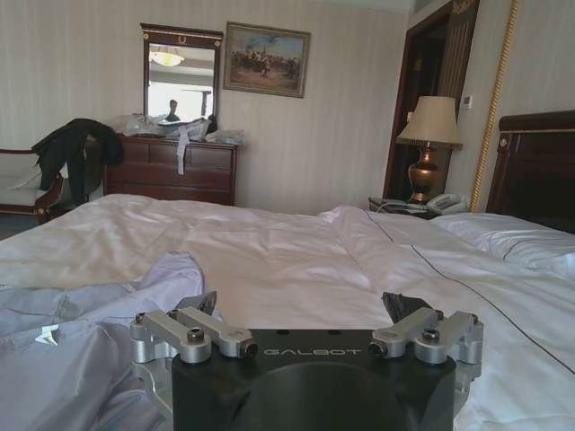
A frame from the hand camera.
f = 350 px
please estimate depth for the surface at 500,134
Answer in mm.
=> 1954
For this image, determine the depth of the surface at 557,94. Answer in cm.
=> 168.6
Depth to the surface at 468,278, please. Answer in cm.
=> 85.1
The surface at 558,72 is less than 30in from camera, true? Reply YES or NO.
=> NO
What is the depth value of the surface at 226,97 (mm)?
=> 3501
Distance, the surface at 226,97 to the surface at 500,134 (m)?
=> 2.469
